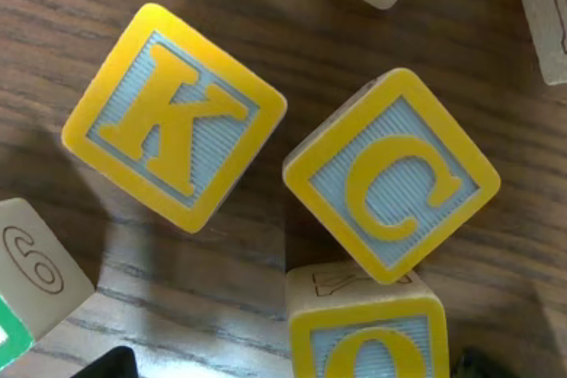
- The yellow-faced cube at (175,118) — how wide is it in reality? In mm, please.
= 30
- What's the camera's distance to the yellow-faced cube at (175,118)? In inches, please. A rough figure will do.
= 3
